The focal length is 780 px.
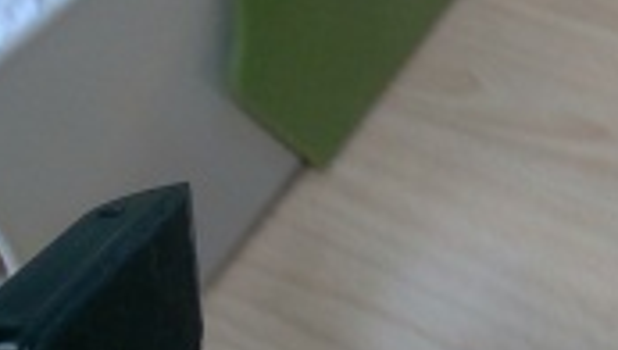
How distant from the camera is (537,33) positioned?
290 millimetres

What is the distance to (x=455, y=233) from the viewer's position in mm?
239

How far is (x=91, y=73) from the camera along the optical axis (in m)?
0.161

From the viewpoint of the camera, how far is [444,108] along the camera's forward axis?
27.1cm

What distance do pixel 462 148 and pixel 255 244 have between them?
7.6 cm

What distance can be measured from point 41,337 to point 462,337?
0.549 ft

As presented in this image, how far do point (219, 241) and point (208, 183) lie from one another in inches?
0.95

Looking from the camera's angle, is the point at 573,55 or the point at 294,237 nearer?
the point at 294,237

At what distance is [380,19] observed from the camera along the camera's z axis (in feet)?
0.824

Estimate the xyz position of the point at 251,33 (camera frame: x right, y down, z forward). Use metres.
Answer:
(-0.013, -0.034, 0.193)

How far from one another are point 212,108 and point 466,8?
14.1 centimetres

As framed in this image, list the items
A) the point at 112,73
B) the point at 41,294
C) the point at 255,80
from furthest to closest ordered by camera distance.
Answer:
the point at 255,80 > the point at 112,73 > the point at 41,294

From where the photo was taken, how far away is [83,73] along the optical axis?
15.9cm

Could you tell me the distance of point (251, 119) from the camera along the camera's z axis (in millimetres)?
220

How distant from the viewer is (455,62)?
0.935 ft

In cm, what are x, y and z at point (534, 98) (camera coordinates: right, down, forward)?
(8.1, -2.8, 27.0)

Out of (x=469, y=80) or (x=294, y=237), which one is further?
(x=469, y=80)

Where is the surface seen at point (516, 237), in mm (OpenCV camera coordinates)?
(65, 19, 235)

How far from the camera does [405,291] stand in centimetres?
22.9

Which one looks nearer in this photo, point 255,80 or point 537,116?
point 255,80

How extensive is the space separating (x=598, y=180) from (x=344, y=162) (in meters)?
0.084

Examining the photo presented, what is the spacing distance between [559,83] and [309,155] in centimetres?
9.8

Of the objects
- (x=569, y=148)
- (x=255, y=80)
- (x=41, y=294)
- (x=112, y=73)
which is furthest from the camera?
(x=569, y=148)
